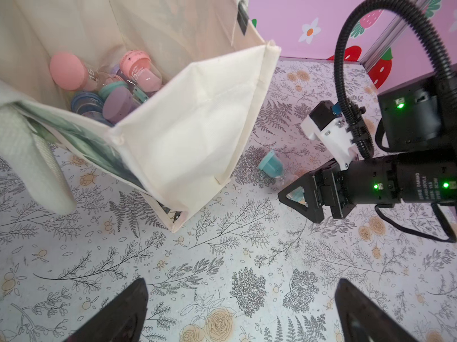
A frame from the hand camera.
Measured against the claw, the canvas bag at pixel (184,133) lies left.
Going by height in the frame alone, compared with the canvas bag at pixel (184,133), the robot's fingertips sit lower.
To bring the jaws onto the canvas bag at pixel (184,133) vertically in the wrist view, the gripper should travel 5.1cm up.
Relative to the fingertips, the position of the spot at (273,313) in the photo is lower.
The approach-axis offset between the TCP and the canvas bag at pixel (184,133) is 7.5cm.
